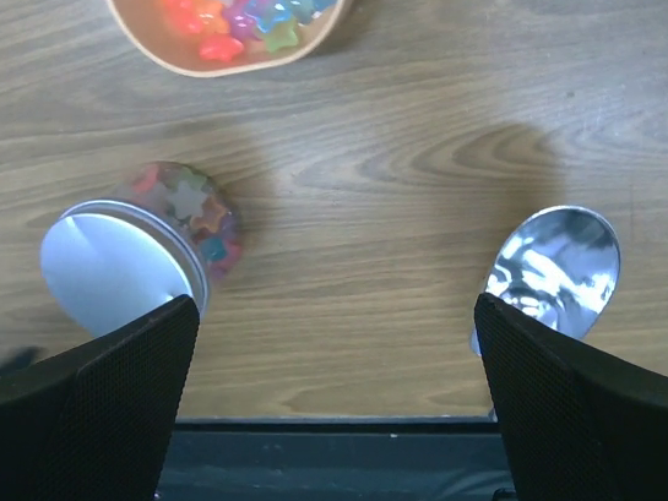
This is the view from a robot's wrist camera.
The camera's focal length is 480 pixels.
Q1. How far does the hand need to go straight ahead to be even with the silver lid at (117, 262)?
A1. 2.3in

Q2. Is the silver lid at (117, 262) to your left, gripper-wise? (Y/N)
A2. Y

